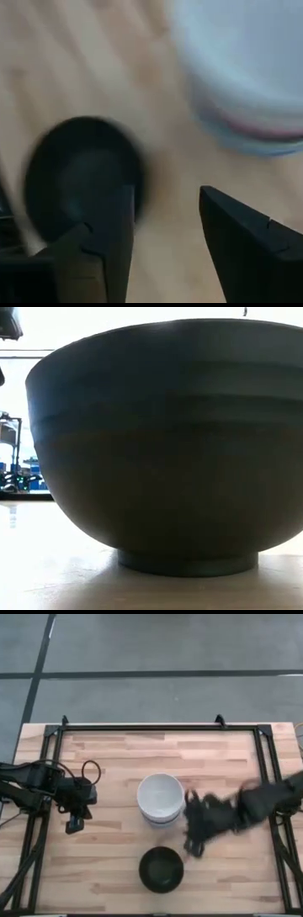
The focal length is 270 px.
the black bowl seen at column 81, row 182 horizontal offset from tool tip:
0.094 m left
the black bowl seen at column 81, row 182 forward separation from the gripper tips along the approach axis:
0.214 m
